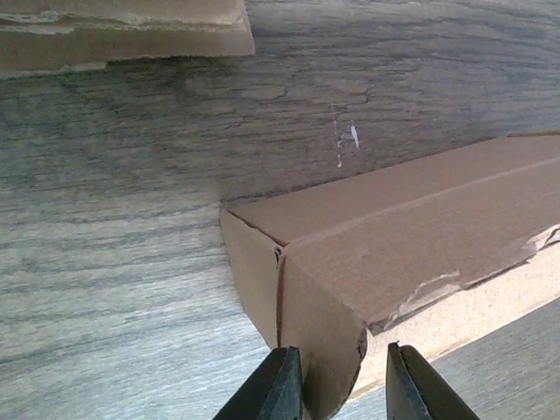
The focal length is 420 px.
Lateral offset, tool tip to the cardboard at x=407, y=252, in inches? right: 0.5 in
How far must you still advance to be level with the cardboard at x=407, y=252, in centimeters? 1.0 cm
